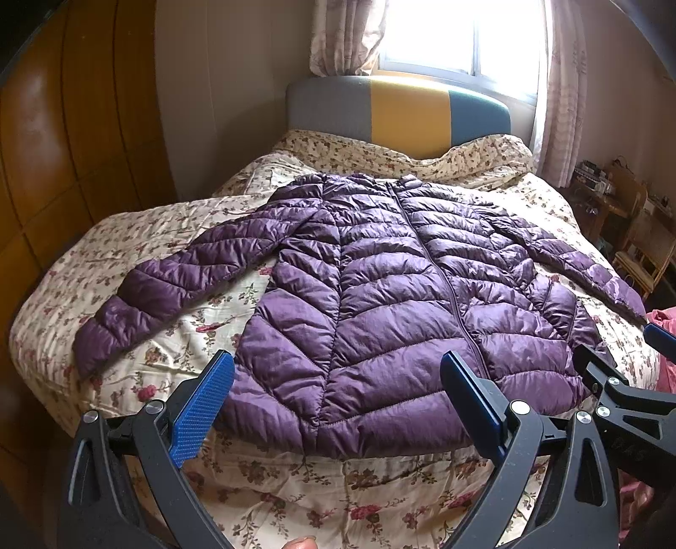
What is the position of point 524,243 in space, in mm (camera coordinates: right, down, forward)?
(367, -77, 414)

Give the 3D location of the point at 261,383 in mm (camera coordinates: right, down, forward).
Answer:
(-68, 90, 215)

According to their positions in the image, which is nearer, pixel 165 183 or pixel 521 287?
pixel 521 287

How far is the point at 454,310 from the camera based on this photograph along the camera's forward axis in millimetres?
286

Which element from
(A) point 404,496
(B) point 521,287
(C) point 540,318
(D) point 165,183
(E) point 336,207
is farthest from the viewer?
(D) point 165,183

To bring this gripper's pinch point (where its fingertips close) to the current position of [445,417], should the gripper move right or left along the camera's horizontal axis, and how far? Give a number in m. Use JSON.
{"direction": "right", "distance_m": 0.080}

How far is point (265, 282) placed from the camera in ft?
1.15

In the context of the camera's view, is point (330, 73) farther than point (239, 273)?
Yes

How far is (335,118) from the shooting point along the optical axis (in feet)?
3.27

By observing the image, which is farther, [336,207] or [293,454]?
[336,207]

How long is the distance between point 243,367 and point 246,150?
149.5cm

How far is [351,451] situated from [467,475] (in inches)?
4.70

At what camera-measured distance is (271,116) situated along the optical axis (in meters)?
1.23

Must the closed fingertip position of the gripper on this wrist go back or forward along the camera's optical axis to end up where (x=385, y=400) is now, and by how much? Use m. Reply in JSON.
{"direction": "forward", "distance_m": 0.052}

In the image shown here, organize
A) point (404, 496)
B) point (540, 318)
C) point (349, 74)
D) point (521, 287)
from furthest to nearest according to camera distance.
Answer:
point (349, 74) > point (521, 287) > point (540, 318) > point (404, 496)

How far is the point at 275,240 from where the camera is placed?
386 mm

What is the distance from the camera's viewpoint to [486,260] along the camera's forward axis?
0.37m

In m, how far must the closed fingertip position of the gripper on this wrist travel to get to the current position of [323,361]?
0.11

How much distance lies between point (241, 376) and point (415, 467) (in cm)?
17.6

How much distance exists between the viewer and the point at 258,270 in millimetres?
370

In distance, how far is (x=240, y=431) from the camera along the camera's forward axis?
175 mm

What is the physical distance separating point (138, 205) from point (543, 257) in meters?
1.77

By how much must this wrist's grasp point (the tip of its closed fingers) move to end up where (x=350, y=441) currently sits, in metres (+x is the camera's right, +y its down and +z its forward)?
(0.010, 0.081, 0.034)

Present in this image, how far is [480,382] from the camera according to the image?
8.4 cm

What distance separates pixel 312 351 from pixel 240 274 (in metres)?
0.19

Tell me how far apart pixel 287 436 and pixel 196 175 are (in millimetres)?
1775

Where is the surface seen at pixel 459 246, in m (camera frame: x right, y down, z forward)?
(0.198, -0.058, 0.391)
